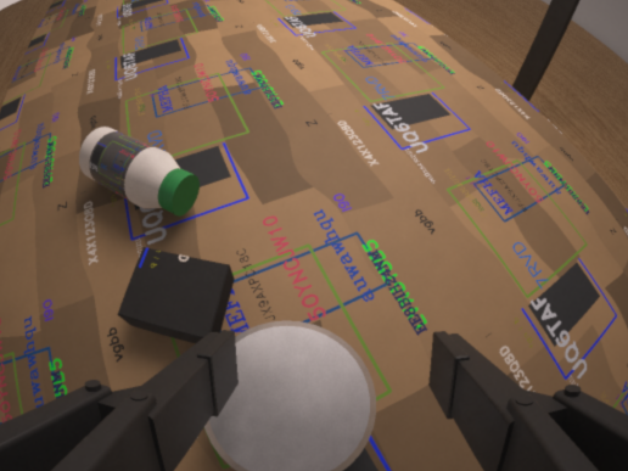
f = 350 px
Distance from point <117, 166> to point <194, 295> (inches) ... 4.3in
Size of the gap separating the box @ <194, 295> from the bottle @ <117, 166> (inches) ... 1.2in
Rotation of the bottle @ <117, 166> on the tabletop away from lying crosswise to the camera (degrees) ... 25 degrees
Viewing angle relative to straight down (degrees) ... 32 degrees
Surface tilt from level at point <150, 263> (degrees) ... 0 degrees
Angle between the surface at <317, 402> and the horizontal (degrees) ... 0 degrees
